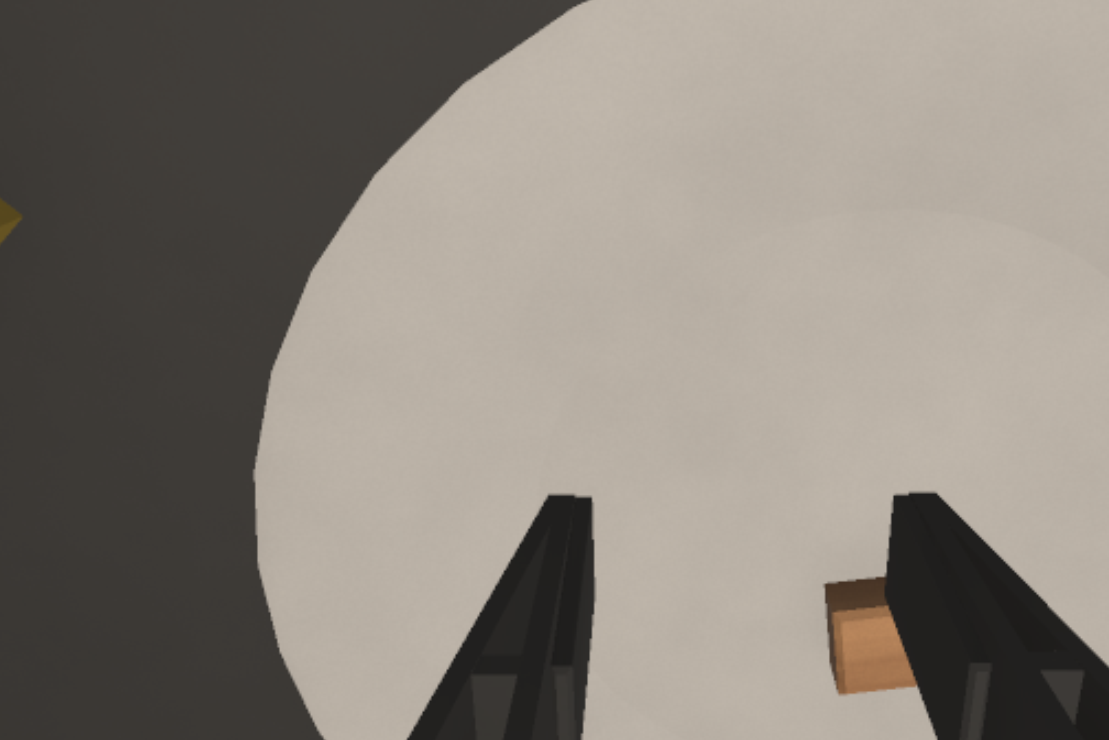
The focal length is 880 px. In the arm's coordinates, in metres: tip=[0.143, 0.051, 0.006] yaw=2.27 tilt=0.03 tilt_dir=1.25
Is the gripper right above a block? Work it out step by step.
Block: pixel (863, 639)
Where the gripper would land: (700, 306)
Error right in the picture ≈ 0.035 m
Error up in the picture ≈ -0.071 m
Picture right, in the arm's axes = (cos(yaw), sin(yaw)) = (cos(2.27), sin(2.27)) = (-0.644, 0.765)
Picture up, in the arm's axes = (-sin(yaw), cos(yaw)) = (-0.765, -0.644)
Move = error right × picture right + error up × picture up = 0.035 × (-0.644, 0.765) + (-0.071) × (-0.765, -0.644) = (0.032, 0.072) m
Goal = tip + move = (0.143, 0.051) + (0.032, 0.072) = (0.175, 0.123) m
Distance to move = √(0.032² + 0.072²) = 0.079 m
Lined up (within 0.02 m)? 0.079 ≥ 0.02, so no
